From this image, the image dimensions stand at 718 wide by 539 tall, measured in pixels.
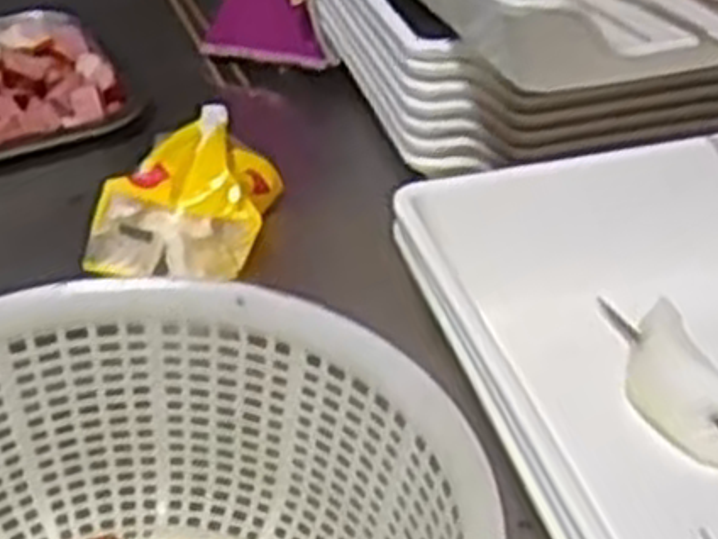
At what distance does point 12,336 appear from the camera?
0.482 meters

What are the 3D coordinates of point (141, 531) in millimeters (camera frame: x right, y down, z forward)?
(-87, 104, 510)

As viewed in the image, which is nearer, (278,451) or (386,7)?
(278,451)

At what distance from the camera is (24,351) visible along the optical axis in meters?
0.486

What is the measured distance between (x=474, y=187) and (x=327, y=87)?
0.823 feet

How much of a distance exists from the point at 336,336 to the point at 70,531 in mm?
139

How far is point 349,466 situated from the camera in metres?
0.477

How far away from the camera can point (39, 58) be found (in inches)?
31.36

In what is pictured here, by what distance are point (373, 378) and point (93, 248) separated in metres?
0.228

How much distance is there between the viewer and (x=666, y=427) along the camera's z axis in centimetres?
52.6

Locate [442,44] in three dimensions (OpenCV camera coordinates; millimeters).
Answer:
(38, -103, 597)

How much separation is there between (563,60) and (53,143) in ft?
1.152

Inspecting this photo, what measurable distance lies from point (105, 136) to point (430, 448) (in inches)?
15.69

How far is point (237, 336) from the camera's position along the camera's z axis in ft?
1.599

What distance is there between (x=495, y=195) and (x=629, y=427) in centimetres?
11.7

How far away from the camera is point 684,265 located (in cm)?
61.9

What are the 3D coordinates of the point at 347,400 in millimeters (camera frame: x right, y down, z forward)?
(-4, 48, 472)

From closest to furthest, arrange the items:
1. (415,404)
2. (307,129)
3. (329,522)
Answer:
(415,404)
(329,522)
(307,129)

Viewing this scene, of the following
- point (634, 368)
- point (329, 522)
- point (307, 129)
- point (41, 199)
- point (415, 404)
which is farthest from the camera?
point (307, 129)

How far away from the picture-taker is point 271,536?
1.645ft

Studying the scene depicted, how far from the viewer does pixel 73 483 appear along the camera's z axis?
509mm

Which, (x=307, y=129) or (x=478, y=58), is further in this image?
(x=307, y=129)

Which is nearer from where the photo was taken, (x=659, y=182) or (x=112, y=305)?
(x=112, y=305)
